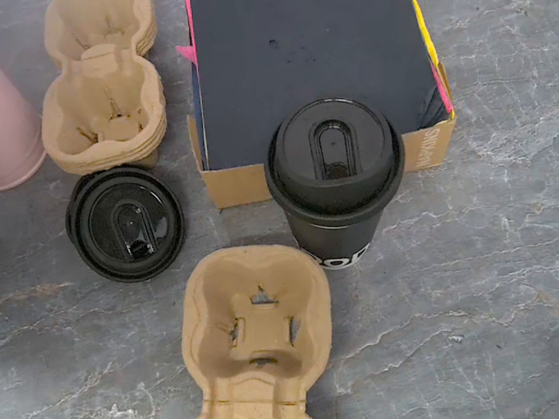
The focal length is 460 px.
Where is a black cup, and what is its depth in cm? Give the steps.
Location: (333, 169)
Edge pixels: (270, 147), (384, 206)
Size in the image = sqrt((384 - 270)^2 + (206 - 147)^2) = 128 px
Actual size: about 7.9 cm
Distance from the camera = focal length * actual size / size in the image = 460 * 7.9 / 128 = 28.4 cm
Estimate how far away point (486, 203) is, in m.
0.392
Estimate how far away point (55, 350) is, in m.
0.382
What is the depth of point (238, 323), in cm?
37.1
